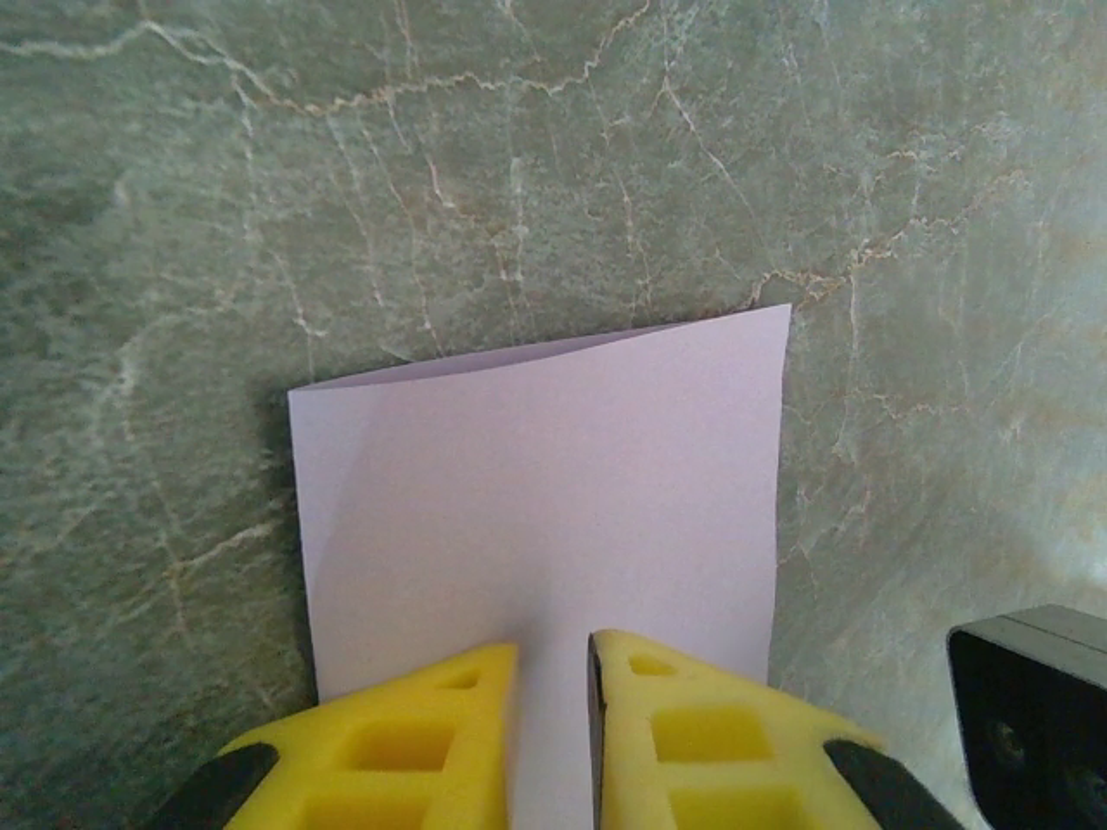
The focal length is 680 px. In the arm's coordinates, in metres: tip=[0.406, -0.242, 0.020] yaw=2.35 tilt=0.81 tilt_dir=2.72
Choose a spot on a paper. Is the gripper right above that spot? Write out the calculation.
Paper: pixel (537, 497)
Going straight down, the gripper lands at: (530, 655)
Gap right in the picture ≈ 0.001 m
Gap up in the picture ≈ 0.024 m
Picture right, in the arm's axes = (cos(yaw), sin(yaw)) = (cos(2.35), sin(2.35)) = (-0.703, 0.711)
Picture up, in the arm's axes = (-sin(yaw), cos(yaw)) = (-0.711, -0.703)
Move = gap right * picture right + gap up * picture up = 0.001 * (-0.703, 0.711) + 0.024 * (-0.711, -0.703) = (-0.018, -0.016) m
New position = tip + move = (0.406, -0.242) + (-0.018, -0.016) = (0.388, -0.258) m
Distance to move = sqrt((-0.018)^2 + (-0.016)^2) = 0.024 m
Lined up (within 0.02 m)? 0.024 >= 0.02, so no
